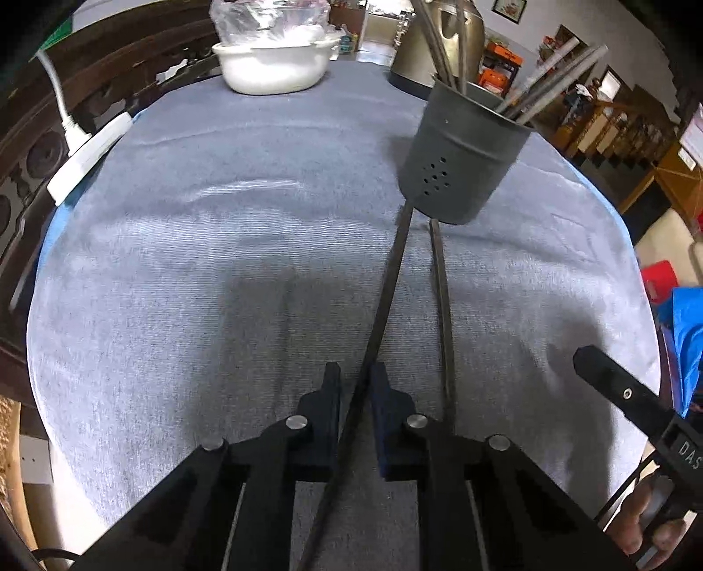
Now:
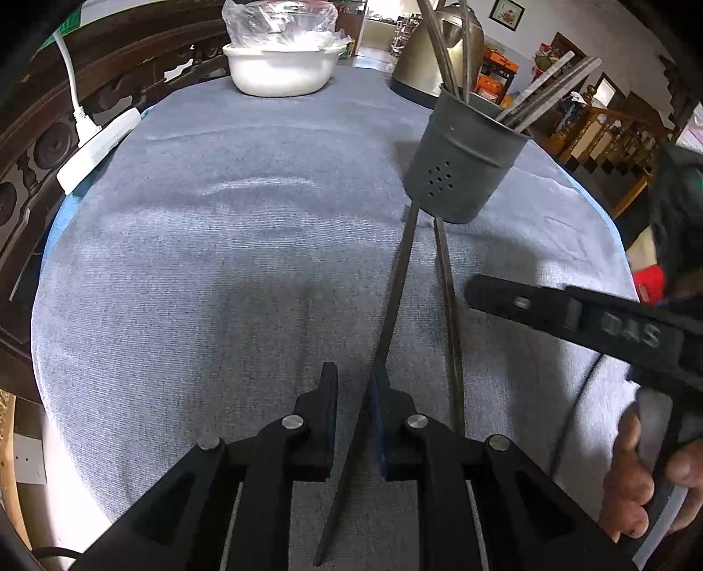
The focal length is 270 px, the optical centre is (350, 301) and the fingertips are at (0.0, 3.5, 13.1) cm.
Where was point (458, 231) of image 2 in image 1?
[457, 233]
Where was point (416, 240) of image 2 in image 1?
[409, 245]
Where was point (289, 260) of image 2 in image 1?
[271, 270]
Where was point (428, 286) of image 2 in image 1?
[420, 295]
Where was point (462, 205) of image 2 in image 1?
[461, 204]
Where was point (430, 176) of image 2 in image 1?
[425, 174]
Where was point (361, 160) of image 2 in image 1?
[354, 158]
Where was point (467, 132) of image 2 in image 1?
[464, 125]
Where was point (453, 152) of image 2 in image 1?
[449, 147]
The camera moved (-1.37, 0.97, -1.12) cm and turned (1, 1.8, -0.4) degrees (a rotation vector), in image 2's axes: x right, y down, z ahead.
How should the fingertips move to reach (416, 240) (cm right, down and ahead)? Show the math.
In image 1: (409, 245)
Lens distortion: small
With the camera's turn undone = (409, 245) rotated by (-1, -1.8, 0.4) degrees = (400, 251)
Disparity in x = 400 − 416 = -16 px
Pixels from centre = 400 − 350 = 50 px
Depth = (focal length × move right − pixels from centre × move ahead) ÷ disparity = (270 × (-1.37) − 50 × (-1.12)) ÷ (-16) = (-369.9 − (-56)) ÷ (-16) = -313.9 ÷ (-16) = 19.6 cm
Right of the camera ≈ 5.0 cm
Down from the camera ≈ -4.6 cm
From the fingertips = (right, down, depth) − fingertips = (5.0, -4.6, 19.6) − (0.0, 3.5, 13.1) = (5.0, -8.1, 6.5) cm
Between the fingers? no
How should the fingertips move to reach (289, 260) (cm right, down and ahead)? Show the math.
In image 1: (271, 270)
Lens distortion: small
With the camera's turn undone = (271, 270) rotated by (-1, -1.8, 0.4) degrees = (262, 274)
Disparity in x = 262 − 289 = -27 px
Pixels from centre = 262 − 350 = -88 px
Depth = (focal length × move right − pixels from centre × move ahead) ÷ disparity = (270 × (-1.37) − (-88) × (-1.12)) ÷ (-27) = (-369.9 − 98.56) ÷ (-27) = -468.46 ÷ (-27) = 17.4 cm
Right of the camera = (x − centre x) × depth ÷ focal length = (289 − 350) × 17.4 ÷ 270 = -3.9 cm
Down from the camera = (y − centre y) × depth ÷ focal length = (260 − 301) × 17.4 ÷ 270 = -2.6 cm
From the fingertips = (right, down, depth) − fingertips = (-3.9, -2.6, 17.4) − (0.0, 3.5, 13.1) = (-3.9, -6.1, 4.3) cm
Between the fingers? no
